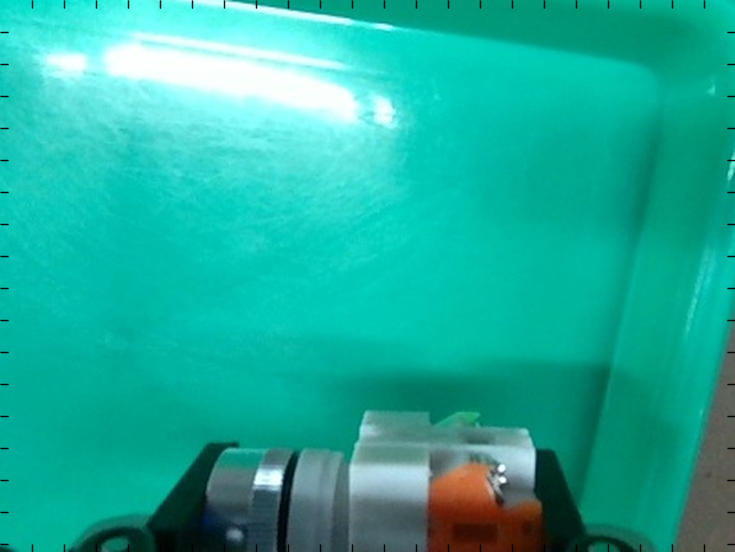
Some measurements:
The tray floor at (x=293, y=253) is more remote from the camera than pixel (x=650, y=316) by 2.7 cm.
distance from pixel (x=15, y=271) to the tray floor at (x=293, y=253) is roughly 9.1 cm
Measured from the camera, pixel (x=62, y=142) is 21.5 cm away.
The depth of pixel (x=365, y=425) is 14.9 cm.
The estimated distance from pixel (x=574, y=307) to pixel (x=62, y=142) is 15.7 cm.
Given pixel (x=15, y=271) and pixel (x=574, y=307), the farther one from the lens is pixel (x=15, y=271).
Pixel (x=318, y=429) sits 21.6 cm from the camera.
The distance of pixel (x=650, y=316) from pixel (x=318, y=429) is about 10.2 cm.
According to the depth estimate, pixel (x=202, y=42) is 19.9 cm from the camera.
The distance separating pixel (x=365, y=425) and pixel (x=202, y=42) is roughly 11.9 cm.
